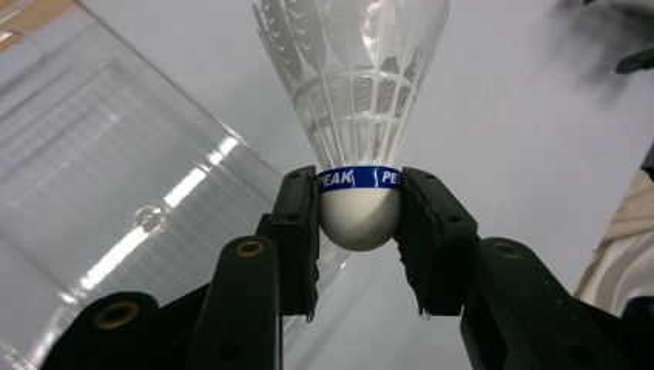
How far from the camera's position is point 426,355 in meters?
0.262

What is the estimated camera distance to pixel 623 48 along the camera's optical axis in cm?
37.7

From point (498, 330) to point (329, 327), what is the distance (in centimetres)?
21.4

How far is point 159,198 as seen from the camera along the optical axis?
26.1 centimetres

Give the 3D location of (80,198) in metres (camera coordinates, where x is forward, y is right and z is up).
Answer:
(0.252, -0.187, -0.010)

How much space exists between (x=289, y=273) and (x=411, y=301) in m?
0.220

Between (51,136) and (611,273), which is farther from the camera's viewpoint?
(611,273)

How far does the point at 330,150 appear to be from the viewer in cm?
9.4

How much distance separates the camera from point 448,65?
0.334 metres

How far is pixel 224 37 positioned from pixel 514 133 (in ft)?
0.950

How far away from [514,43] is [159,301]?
0.414 metres

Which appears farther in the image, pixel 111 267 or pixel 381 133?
pixel 111 267

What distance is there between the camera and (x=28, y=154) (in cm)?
25.3

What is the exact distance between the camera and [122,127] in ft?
0.884

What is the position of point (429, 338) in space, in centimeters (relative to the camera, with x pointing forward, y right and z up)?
(26.5, 8.1, -12.2)

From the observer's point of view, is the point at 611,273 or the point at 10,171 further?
the point at 611,273

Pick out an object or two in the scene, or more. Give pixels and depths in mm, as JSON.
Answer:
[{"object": "white feather shuttlecock", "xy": [355, 116], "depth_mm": 90}, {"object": "box", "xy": [99, 185], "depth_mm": 256}]

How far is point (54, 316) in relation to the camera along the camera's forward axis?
23.0 centimetres
